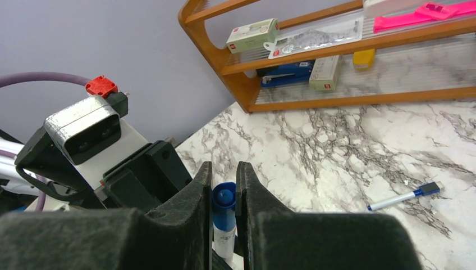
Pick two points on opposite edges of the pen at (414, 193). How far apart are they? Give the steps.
Actual span ≈ 11.4 cm
Opposite edges: (367, 208), (441, 185)
Span in the image = √((441 − 367)² + (208 − 185)²) = 77 px
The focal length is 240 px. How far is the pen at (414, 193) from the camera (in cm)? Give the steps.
Distance from the camera = focal length × actual span / span in the image = 240 × 11.4 / 77 = 35.5 cm
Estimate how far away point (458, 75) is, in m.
0.45
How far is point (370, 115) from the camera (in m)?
0.49
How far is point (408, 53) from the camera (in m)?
0.53
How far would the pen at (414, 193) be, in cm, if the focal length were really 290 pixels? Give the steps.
Distance from the camera = focal length × actual span / span in the image = 290 × 11.4 / 77 = 42.9 cm
